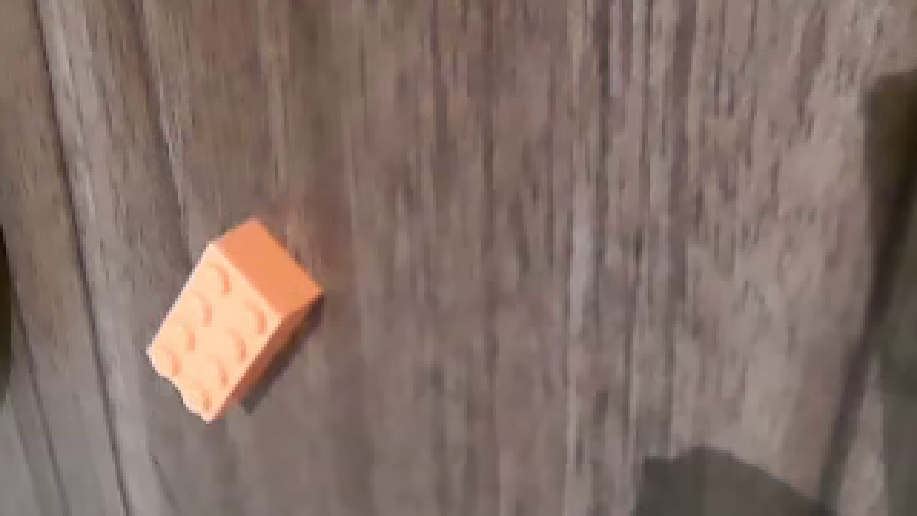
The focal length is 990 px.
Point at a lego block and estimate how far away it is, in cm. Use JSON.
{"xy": [245, 302], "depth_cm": 16.0}
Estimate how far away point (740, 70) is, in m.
0.110
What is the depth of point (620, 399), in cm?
13.7
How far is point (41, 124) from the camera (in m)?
0.197
